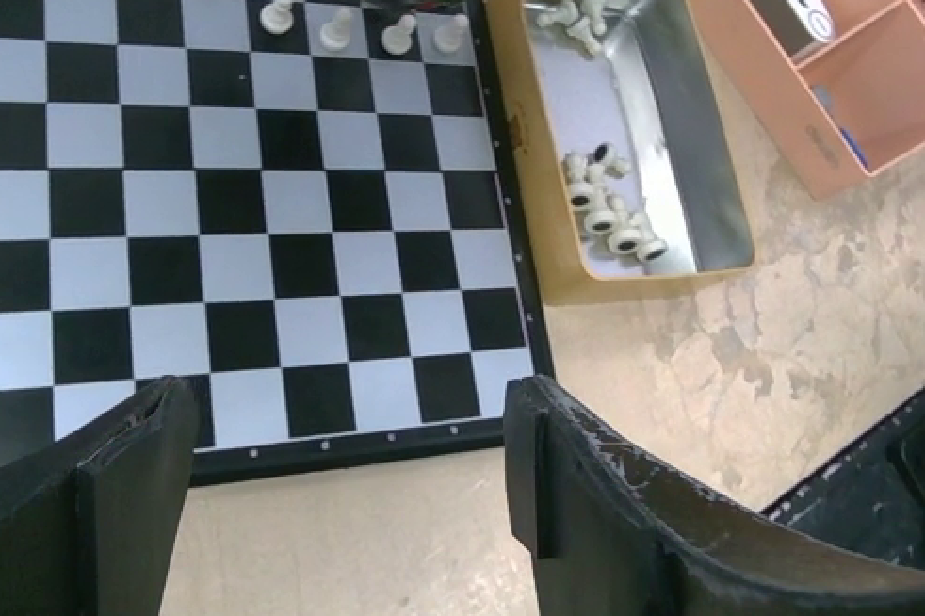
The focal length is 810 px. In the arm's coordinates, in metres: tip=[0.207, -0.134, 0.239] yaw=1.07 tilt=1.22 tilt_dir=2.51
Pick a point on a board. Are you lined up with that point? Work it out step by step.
Board: at (227, 211)
Spot straight below the gripper: (210, 491)
Gap right in the picture ≈ -0.003 m
Gap up in the picture ≈ 0.125 m
Picture right, in the arm's axes = (cos(yaw), sin(yaw)) = (cos(1.07), sin(1.07)) = (0.480, 0.877)
Picture up, in the arm's axes = (-sin(yaw), cos(yaw)) = (-0.877, 0.480)
Move = gap right · picture right + gap up · picture up = -0.003 · (0.480, 0.877) + 0.125 · (-0.877, 0.480) = (-0.111, 0.057) m
Target = tip + move = (0.207, -0.134) + (-0.111, 0.057) = (0.096, -0.077) m
Length of the move = √((-0.111)² + 0.057²) = 0.125 m
Lined up (within 0.02 m)? 0.125 ≥ 0.02, so no
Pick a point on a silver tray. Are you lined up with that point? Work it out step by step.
Silver tray: at (632, 98)
Spot straight below the gripper: (210, 491)
Gap right in the picture ≈ 0.238 m
Gap up in the picture ≈ 0.243 m
Picture right, in the arm's axes = (cos(yaw), sin(yaw)) = (cos(1.07), sin(1.07)) = (0.480, 0.877)
Picture up, in the arm's axes = (-sin(yaw), cos(yaw)) = (-0.877, 0.480)
Move = gap right · picture right + gap up · picture up = 0.238 · (0.480, 0.877) + 0.243 · (-0.877, 0.480) = (-0.099, 0.325) m
Target = tip + move = (0.207, -0.134) + (-0.099, 0.325) = (0.108, 0.191) m
Length of the move = √((-0.099)² + 0.325²) = 0.340 m
Lined up (within 0.02 m)? 0.340 ≥ 0.02, so no
